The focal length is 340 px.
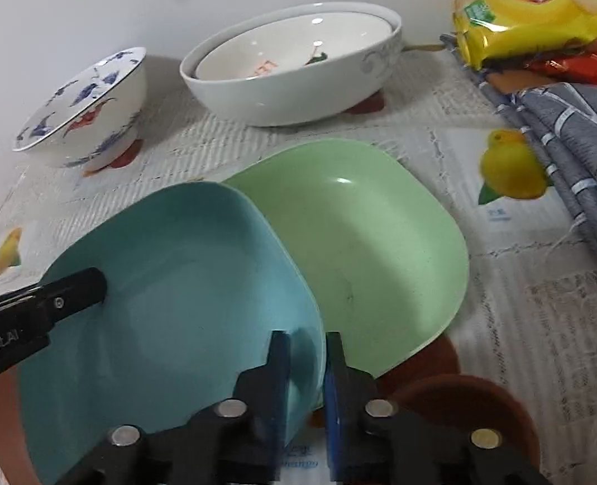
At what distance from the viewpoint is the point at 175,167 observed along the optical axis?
28.2 centimetres

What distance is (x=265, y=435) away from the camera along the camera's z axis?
68 millimetres

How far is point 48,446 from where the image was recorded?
0.10 meters

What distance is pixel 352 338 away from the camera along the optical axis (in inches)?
6.24

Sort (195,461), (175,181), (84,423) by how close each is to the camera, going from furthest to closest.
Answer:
(175,181) → (84,423) → (195,461)

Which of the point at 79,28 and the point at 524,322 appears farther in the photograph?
the point at 79,28

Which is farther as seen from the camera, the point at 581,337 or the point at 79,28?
the point at 79,28

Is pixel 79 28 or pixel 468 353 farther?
pixel 79 28

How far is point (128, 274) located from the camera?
6.49 inches

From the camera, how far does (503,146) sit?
0.677 feet

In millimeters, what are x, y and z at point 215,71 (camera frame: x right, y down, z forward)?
(-80, -164, 296)

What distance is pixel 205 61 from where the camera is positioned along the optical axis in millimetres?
290

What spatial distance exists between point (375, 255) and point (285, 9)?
0.992 ft

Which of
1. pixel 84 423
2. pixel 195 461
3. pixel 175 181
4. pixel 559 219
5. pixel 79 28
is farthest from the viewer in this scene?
pixel 79 28

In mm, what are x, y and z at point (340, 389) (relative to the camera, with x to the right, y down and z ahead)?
(11, 38, 83)

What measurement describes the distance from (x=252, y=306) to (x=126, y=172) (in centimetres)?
23.6

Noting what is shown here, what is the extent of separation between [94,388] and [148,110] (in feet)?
1.15

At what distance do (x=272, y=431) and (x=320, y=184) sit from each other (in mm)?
170

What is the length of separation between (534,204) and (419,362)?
129 mm

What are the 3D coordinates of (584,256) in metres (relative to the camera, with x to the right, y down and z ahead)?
(0.167, 0.006, 0.150)

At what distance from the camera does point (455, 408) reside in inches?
4.36

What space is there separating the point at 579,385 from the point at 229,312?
0.17m

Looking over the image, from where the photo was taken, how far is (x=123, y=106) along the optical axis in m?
0.28
